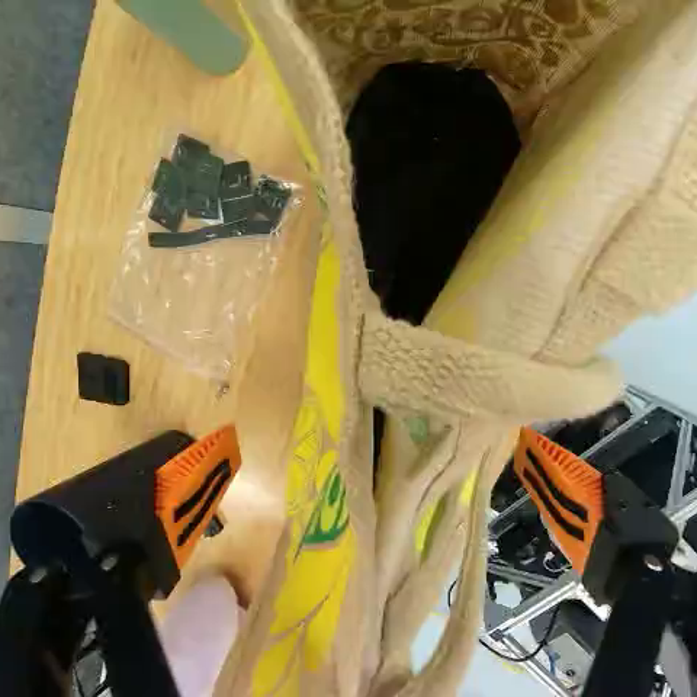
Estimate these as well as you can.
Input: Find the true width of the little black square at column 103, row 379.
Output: Roughly 6.4 cm.
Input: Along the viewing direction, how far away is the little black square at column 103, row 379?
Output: Roughly 42.4 cm.
